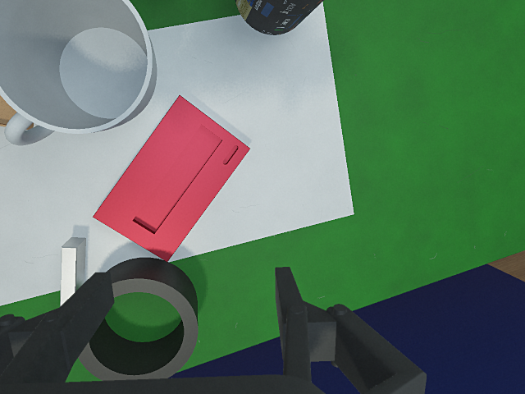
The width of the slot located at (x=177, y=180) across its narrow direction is 2.2 cm.
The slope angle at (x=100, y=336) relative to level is 90°.
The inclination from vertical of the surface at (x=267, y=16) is 0°.
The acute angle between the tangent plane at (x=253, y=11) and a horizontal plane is 90°.
